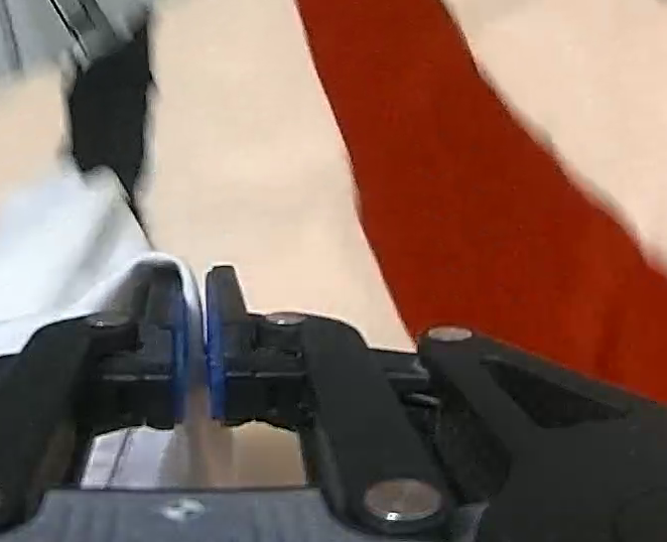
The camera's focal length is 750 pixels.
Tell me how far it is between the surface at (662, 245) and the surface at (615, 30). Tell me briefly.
Close to 15.3 centimetres.
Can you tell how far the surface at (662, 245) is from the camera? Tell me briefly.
Approximately 23.9 centimetres.
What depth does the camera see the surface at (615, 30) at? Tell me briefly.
34.3 centimetres, roughly.
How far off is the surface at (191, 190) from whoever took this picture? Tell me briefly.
About 37.5 centimetres from the camera.
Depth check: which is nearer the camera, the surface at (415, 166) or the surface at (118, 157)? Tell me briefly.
The surface at (415, 166), I think.
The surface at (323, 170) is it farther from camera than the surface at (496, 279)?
yes
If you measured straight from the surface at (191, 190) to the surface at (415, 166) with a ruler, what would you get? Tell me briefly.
approx 12.2 centimetres
